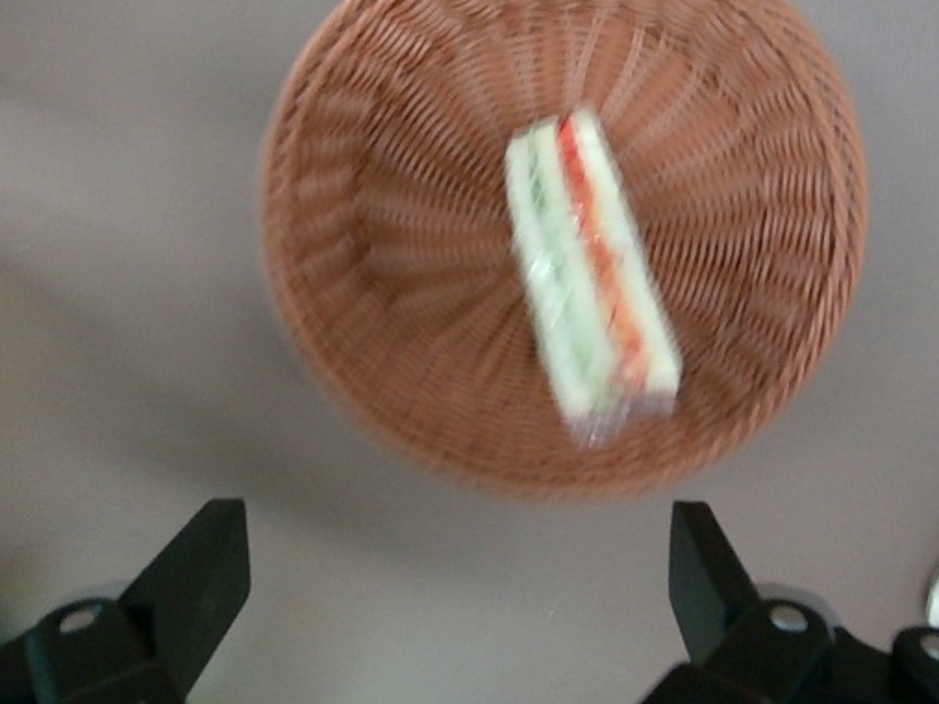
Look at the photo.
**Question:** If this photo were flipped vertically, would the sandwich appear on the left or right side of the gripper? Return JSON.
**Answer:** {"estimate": "right"}

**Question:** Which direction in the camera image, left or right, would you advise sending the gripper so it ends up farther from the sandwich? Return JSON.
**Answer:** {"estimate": "left"}

